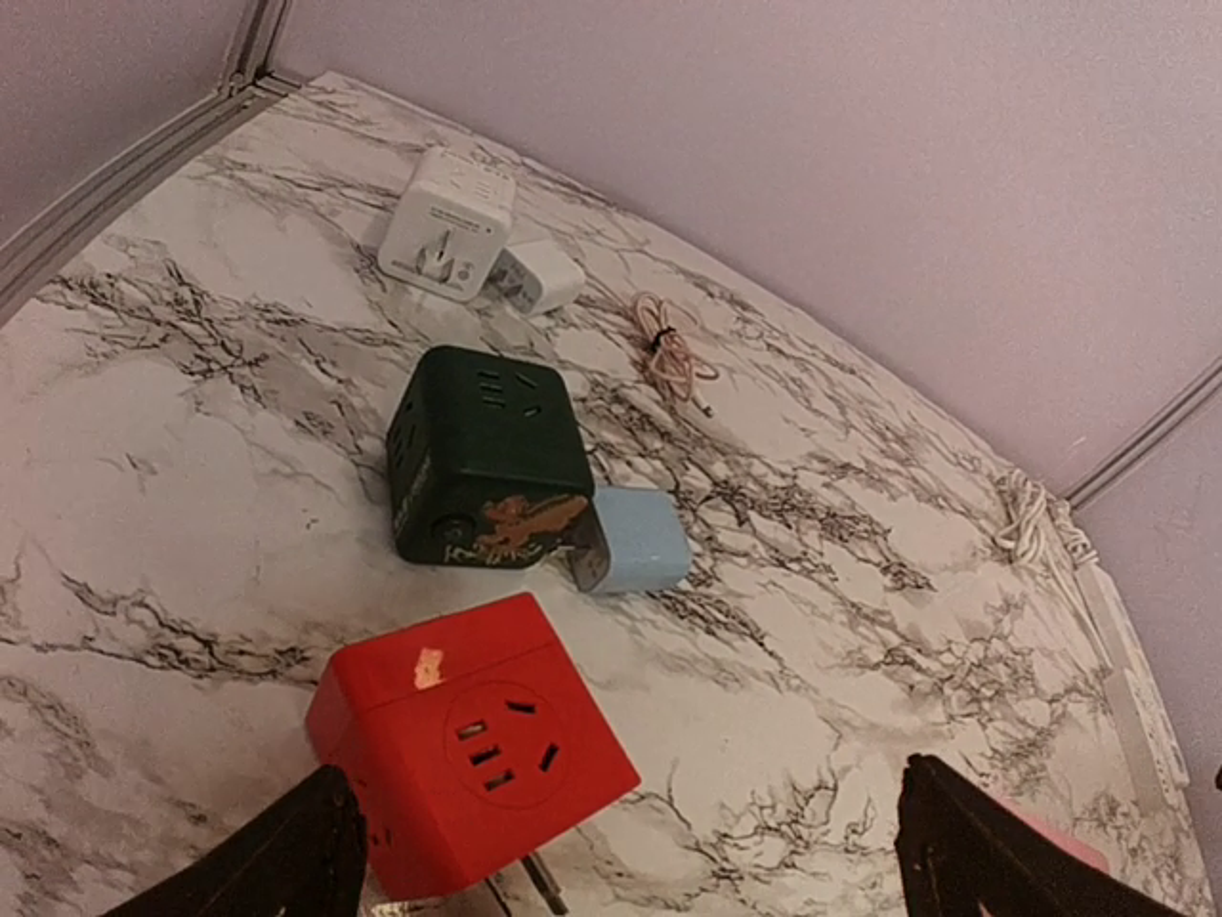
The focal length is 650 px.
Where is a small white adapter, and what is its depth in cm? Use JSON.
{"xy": [451, 220], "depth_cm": 28.8}
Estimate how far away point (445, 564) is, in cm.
22.1
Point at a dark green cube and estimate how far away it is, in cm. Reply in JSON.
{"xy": [485, 453], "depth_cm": 19.4}
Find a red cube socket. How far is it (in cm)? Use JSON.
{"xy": [472, 744], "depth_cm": 13.2}
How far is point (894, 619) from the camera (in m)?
0.369
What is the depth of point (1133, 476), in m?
0.794
